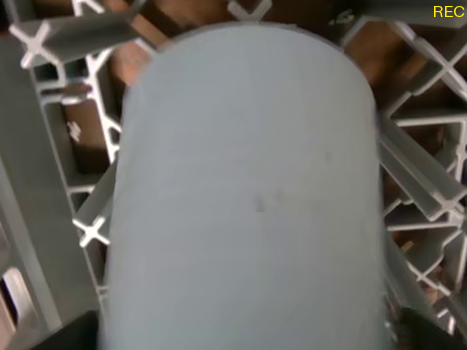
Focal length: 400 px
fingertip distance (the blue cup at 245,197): 40 mm
